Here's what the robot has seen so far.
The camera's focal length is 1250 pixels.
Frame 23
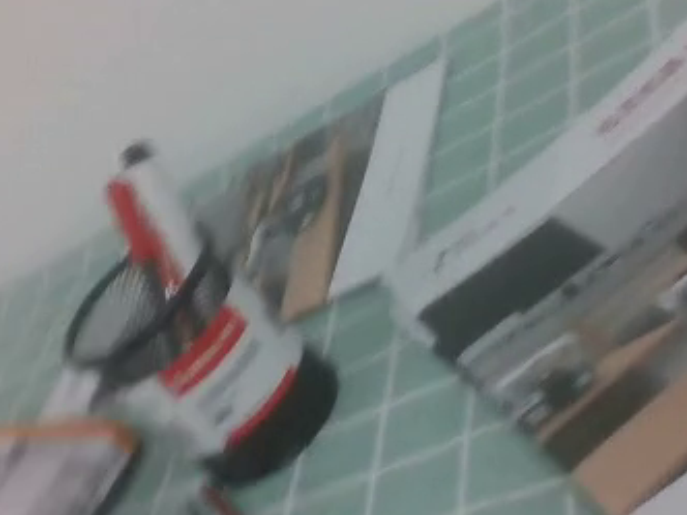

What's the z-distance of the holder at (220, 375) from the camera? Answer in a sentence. The camera is 0.551 metres from the holder at (220, 375).
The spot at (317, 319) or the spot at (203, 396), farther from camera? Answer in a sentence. The spot at (317, 319) is the more distant one.
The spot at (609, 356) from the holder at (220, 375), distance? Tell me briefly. About 0.172 metres apart.
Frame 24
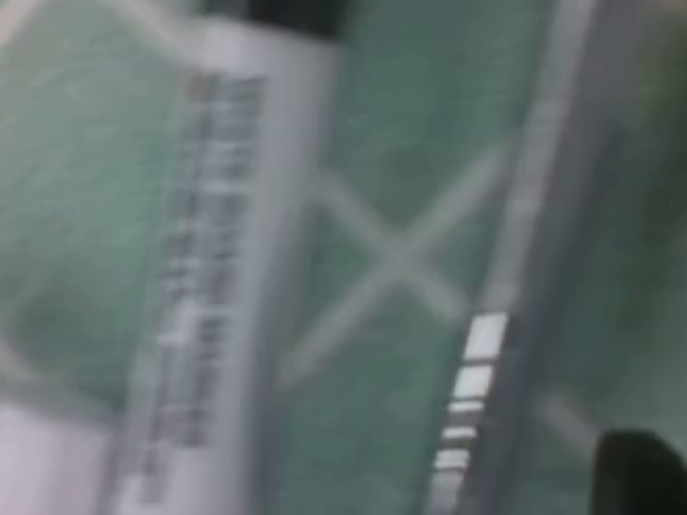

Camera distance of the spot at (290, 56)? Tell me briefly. Somewhere near 0.116 metres.
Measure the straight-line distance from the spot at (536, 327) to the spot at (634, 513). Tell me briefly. 0.042 metres
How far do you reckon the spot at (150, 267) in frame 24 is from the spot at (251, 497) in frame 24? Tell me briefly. Best guess: 0.026 metres.
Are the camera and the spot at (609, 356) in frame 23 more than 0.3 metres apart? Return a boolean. True
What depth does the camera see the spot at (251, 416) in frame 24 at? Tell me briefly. Somewhere near 0.122 metres.
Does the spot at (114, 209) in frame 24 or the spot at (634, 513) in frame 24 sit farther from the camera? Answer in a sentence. That would be the spot at (114, 209) in frame 24.
